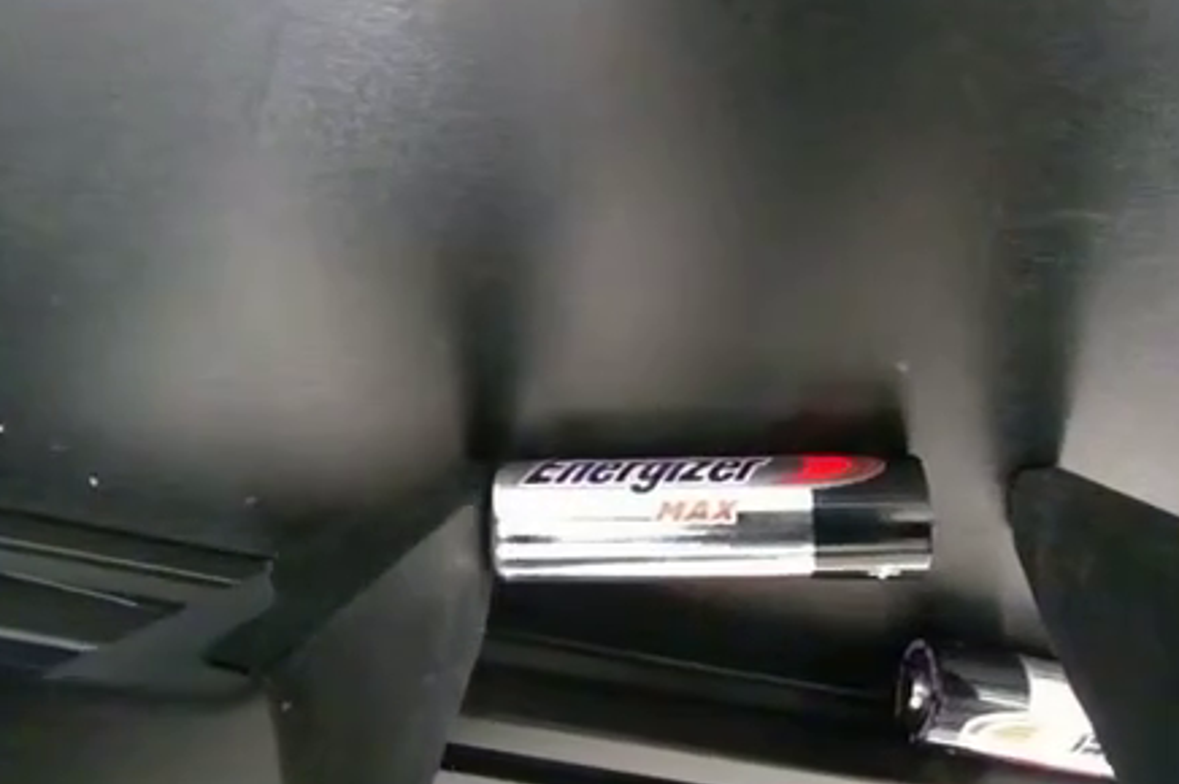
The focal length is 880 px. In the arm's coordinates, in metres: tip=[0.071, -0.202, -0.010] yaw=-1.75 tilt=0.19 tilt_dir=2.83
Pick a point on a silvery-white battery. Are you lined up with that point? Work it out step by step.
Silvery-white battery: at (750, 515)
Where the gripper would land: (756, 505)
Error right in the image ≈ -0.001 m
Error up in the image ≈ 0.005 m
Image right, in the arm's axes = (cos(yaw), sin(yaw)) = (cos(-1.75), sin(-1.75)) = (-0.178, -0.984)
Image up, in the arm's axes = (-sin(yaw), cos(yaw)) = (0.984, -0.178)
Move = error right × image right + error up × image up = -0.001 × (-0.178, -0.984) + 0.005 × (0.984, -0.178) = (0.005, 0.000) m
New position = tip + move = (0.071, -0.202) + (0.005, 0.000) = (0.076, -0.202) m
Distance to move = √(0.005² + 0.000²) = 0.005 m
Lined up (within 0.02 m)? 0.005 < 0.02, so yes
